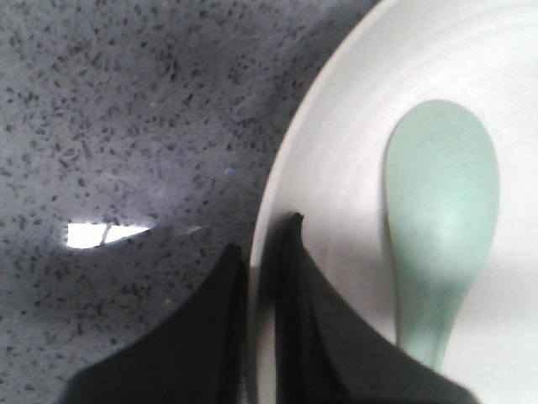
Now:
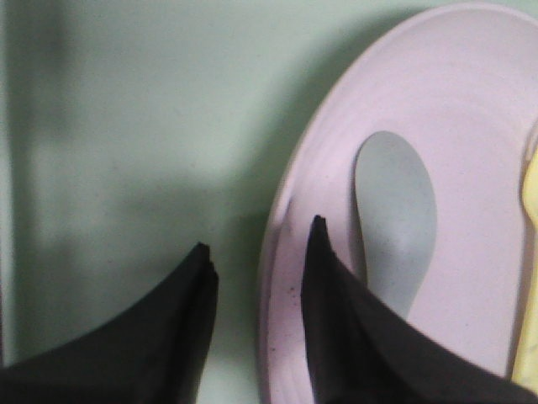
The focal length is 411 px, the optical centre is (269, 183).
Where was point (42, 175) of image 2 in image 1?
out of view
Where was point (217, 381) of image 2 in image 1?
out of view
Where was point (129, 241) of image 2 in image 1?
out of view
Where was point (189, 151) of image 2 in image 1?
out of view
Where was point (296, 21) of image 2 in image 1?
out of view
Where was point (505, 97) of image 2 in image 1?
out of view
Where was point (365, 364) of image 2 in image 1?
on the gripper
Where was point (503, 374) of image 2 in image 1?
out of view
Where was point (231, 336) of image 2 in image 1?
out of view
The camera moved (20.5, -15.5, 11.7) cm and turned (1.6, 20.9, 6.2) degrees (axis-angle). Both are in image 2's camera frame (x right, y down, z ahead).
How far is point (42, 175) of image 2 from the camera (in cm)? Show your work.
Match in image 1: out of view, so can't triangulate
Depth by eye ≈ 11.1 cm
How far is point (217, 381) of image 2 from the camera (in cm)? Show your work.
Match in image 1: out of view, so can't triangulate
Depth by eye ≈ 13.6 cm
